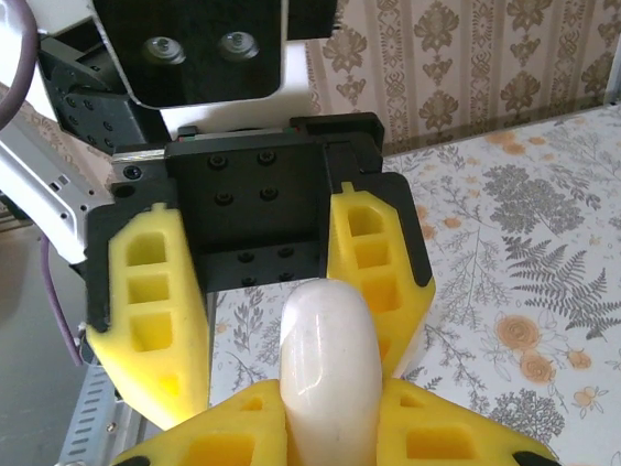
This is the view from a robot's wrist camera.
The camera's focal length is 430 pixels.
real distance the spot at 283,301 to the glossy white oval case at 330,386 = 44.8 centimetres
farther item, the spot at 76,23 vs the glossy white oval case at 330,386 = the spot at 76,23
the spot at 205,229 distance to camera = 15.3 centimetres
